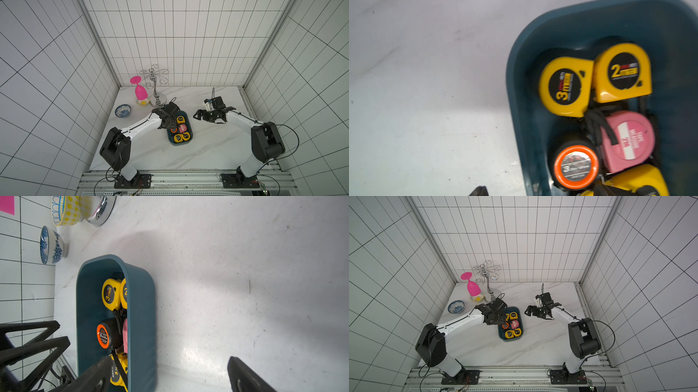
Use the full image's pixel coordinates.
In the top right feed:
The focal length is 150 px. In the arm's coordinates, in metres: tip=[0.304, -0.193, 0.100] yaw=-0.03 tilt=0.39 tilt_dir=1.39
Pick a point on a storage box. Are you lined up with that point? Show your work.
Storage box: pixel (684, 89)
Where the gripper would land: (532, 173)
Error right in the image ~ 0.143 m
Error up in the image ~ 0.061 m
Image right, in the arm's axes = (cos(yaw), sin(yaw)) = (cos(-0.03), sin(-0.03)) = (1.000, -0.030)
Image up, in the arm's axes = (-sin(yaw), cos(yaw)) = (0.030, 1.000)
Move = error right * image right + error up * image up = 0.143 * (1.000, -0.030) + 0.061 * (0.030, 1.000) = (0.145, 0.057) m
New position = tip + move = (0.304, -0.193) + (0.145, 0.057) = (0.449, -0.136) m
Distance to move = sqrt(0.145**2 + 0.057**2) = 0.156 m
Lined up (within 0.02 m)? 0.156 >= 0.02, so no
